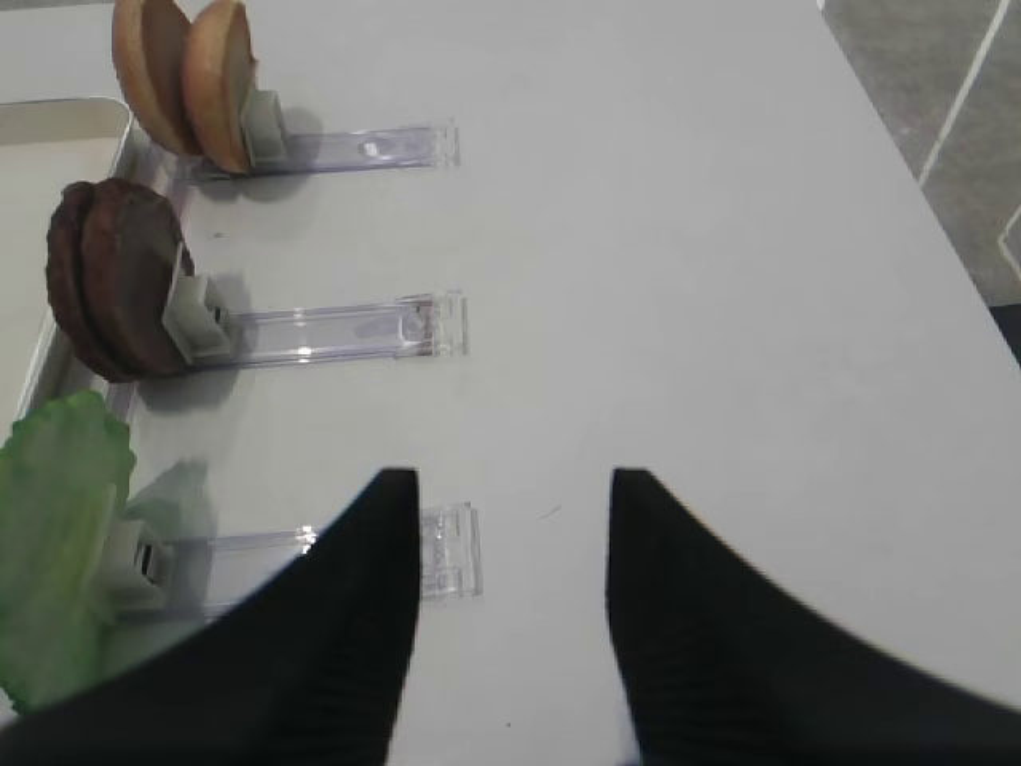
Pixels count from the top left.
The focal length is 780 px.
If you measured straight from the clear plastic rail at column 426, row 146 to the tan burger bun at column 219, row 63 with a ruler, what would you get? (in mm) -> 134mm
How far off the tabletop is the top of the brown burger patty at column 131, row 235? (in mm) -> 96mm
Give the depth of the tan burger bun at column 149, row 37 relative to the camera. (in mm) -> 392mm
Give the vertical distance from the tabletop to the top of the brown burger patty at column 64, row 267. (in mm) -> 95mm
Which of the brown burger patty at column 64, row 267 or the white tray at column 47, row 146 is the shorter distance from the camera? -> the brown burger patty
